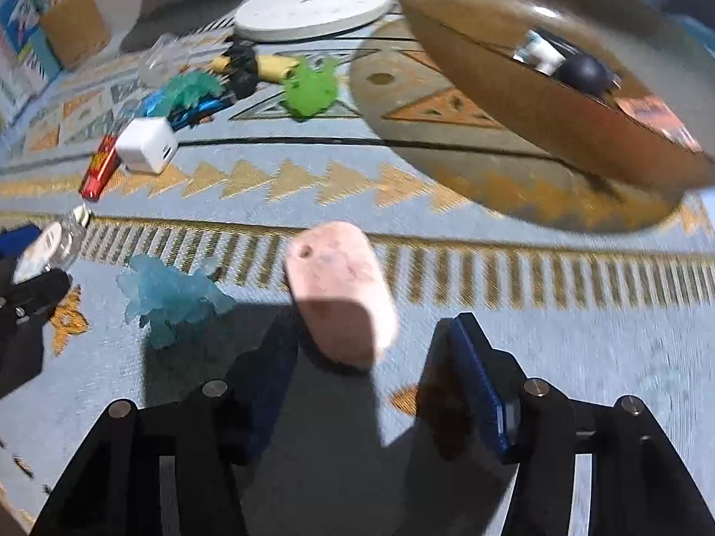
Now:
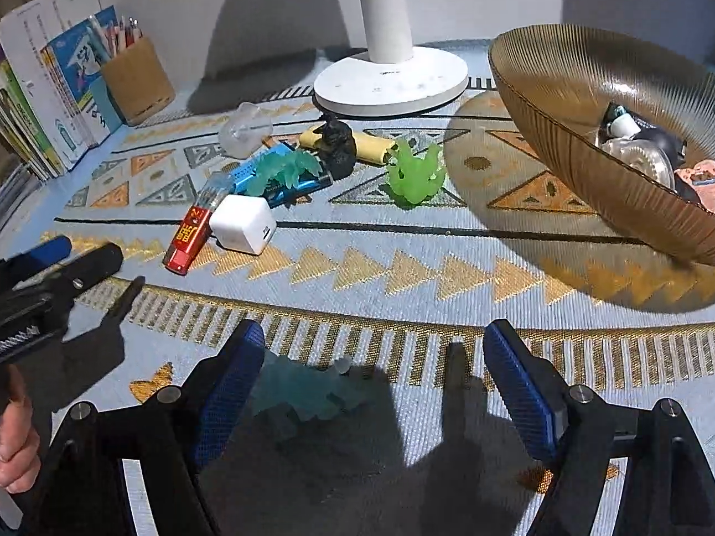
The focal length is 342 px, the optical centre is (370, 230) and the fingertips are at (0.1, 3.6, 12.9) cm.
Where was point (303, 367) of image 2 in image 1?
[183, 275]
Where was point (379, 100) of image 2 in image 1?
[292, 24]
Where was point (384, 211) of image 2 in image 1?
[279, 125]
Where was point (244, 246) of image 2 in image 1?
[144, 165]
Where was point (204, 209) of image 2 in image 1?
[115, 136]
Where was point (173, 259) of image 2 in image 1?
[87, 186]
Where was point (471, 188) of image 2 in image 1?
[369, 102]
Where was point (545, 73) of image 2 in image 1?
out of view
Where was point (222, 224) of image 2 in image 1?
[125, 146]
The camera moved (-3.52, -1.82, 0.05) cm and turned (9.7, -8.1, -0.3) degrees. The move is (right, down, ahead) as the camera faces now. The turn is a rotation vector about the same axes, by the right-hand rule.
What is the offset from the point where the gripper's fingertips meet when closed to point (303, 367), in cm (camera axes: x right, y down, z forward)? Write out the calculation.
Same point in image 1: (183, 275)
Lens distortion: too large to triangulate
Depth ≈ 14.6 cm
Right of the camera ≈ -3.1 cm
Down from the camera ≈ 6.3 cm
Offset = (right, down, depth) − fingertips = (-3.1, 6.3, 14.6) − (0.1, 3.6, 12.9) = (-3.2, 2.7, 1.7) cm
Would closing now pinch that exact spot? no
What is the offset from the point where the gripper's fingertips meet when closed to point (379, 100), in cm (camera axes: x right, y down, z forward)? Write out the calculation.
Same point in image 1: (292, 24)
Lens distortion: too large to triangulate
Depth ≈ 27.5 cm
Right of the camera ≈ 0.7 cm
Down from the camera ≈ -11.1 cm
Offset = (right, down, depth) − fingertips = (0.7, -11.1, 27.5) − (0.1, 3.6, 12.9) = (0.6, -14.7, 14.6) cm
Would closing now pinch that exact spot? no
